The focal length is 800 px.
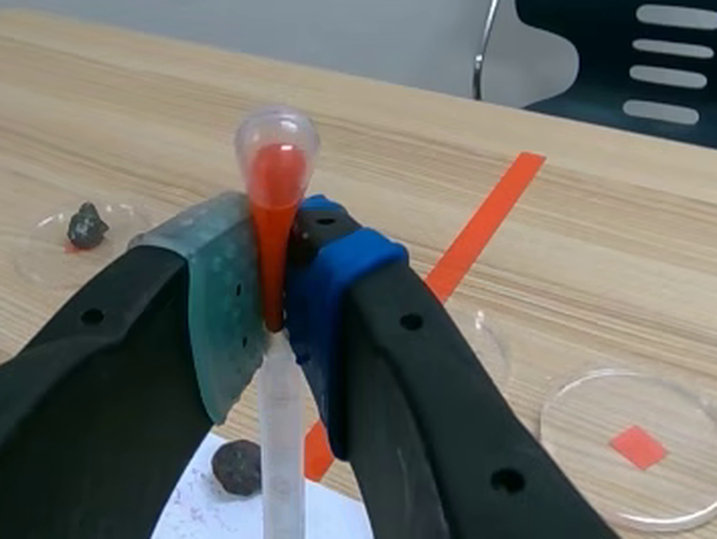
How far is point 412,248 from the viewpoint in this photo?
513mm

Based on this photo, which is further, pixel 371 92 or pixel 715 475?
pixel 371 92

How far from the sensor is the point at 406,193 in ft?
1.843

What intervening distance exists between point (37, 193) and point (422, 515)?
575 mm

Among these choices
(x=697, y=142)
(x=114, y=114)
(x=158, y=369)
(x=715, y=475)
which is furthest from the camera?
(x=697, y=142)

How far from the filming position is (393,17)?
1.235 metres

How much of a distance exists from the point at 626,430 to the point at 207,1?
3.288 ft

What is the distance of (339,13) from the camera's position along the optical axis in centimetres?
122.3

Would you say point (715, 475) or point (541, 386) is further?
point (541, 386)

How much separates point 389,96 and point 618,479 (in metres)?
0.401

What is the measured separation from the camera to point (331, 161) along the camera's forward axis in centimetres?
59.8

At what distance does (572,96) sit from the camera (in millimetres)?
1211

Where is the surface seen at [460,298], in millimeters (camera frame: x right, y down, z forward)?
(60, 17, 474)

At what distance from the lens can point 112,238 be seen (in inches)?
21.16

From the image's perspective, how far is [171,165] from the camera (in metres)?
0.604

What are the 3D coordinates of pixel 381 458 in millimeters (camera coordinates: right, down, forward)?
(2, 20, 86)

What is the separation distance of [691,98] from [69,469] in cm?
122.3

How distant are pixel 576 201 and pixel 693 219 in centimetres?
7.6

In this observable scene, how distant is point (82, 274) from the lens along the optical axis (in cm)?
50.8

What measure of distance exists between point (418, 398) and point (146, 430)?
0.115 feet

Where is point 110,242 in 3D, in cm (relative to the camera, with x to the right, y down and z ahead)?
(-16.8, -1.9, 53.3)

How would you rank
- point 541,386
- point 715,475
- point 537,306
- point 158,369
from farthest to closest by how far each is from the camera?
1. point 537,306
2. point 541,386
3. point 715,475
4. point 158,369

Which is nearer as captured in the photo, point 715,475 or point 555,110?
point 715,475
